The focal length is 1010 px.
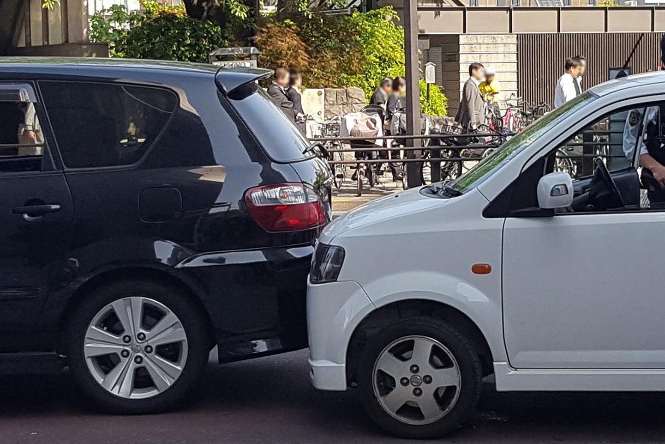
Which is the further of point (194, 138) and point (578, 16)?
point (578, 16)

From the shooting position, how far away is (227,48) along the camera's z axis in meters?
19.7

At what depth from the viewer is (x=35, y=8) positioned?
97.1ft

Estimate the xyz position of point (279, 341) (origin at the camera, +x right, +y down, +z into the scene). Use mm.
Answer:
(-280, 636, 5379)

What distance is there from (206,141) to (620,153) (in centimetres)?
225

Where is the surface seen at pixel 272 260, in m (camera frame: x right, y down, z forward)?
(-0.32, 0.20, 5.32)

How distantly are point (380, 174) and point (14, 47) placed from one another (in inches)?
694

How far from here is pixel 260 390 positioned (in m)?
6.03

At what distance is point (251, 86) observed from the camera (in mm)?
5760

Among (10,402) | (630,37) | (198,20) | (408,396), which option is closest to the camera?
(408,396)

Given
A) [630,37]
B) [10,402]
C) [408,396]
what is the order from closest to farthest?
[408,396]
[10,402]
[630,37]

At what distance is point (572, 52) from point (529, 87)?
72.9 inches

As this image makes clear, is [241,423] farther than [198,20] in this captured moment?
No

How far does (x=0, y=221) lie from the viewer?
5.27m

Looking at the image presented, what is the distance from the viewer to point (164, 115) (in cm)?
543

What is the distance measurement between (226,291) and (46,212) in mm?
1027

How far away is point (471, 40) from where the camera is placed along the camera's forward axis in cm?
3423

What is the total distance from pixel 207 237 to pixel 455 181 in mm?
1391

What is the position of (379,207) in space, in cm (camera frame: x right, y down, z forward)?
(24, -7, 525)

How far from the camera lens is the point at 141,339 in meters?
5.32

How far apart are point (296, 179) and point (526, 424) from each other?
5.78ft

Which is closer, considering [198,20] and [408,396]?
[408,396]

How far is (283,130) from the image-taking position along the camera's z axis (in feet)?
18.8
